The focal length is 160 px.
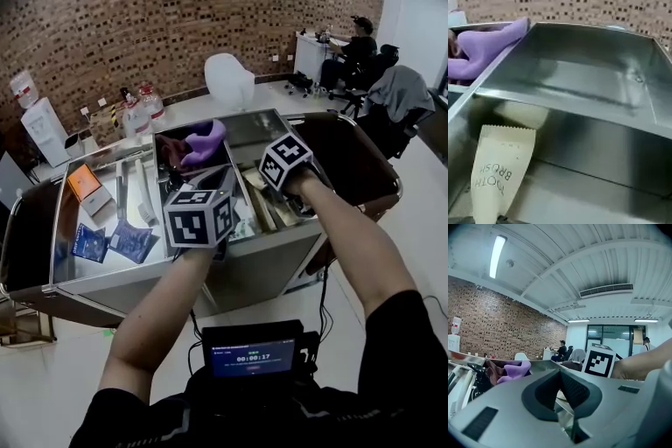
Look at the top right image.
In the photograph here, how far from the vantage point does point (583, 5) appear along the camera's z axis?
106.41 inches

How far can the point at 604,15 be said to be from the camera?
2798 mm

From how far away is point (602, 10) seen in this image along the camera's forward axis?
9.004ft

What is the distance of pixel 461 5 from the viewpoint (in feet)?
8.272

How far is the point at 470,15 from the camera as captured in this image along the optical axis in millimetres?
2670

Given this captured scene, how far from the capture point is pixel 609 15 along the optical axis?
110.25 inches

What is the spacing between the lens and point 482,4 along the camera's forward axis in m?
2.565

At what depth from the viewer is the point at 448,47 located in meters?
0.272
